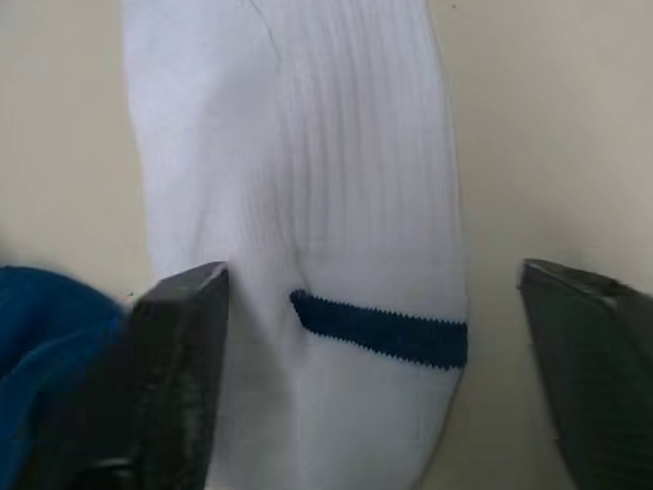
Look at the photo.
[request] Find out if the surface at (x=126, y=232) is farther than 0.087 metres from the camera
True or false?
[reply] true
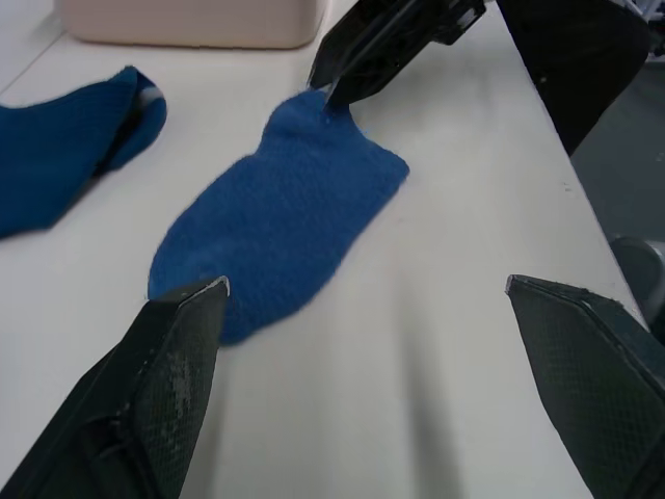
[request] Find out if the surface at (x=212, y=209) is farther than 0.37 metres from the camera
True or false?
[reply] false
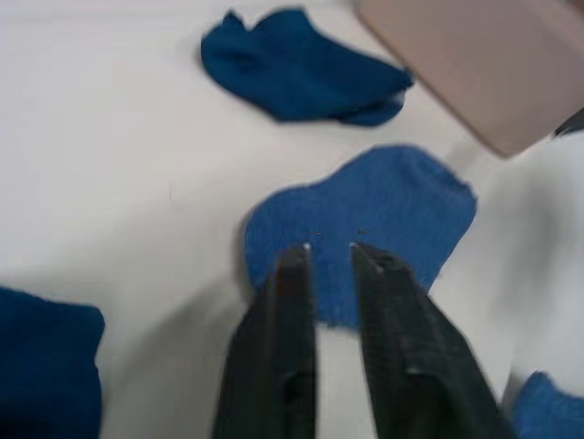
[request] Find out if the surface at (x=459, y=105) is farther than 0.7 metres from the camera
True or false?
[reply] false
